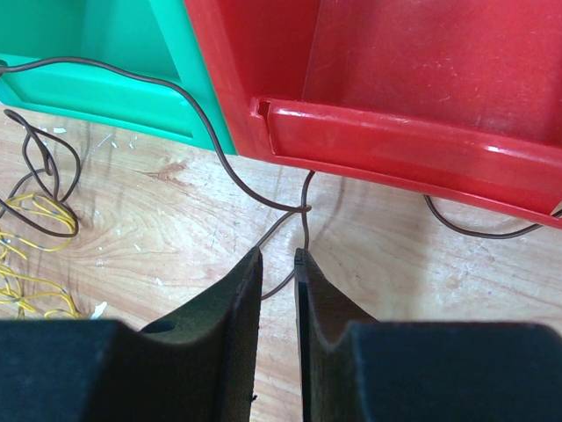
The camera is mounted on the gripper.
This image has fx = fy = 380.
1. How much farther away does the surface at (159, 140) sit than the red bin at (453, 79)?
about 5.1 cm
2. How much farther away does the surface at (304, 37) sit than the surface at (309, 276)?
about 3.2 cm
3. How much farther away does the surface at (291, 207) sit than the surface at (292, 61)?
about 2.7 cm
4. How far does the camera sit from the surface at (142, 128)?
about 15.0 cm
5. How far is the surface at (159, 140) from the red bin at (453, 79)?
about 13.5 cm
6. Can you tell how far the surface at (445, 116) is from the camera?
about 13.9 cm
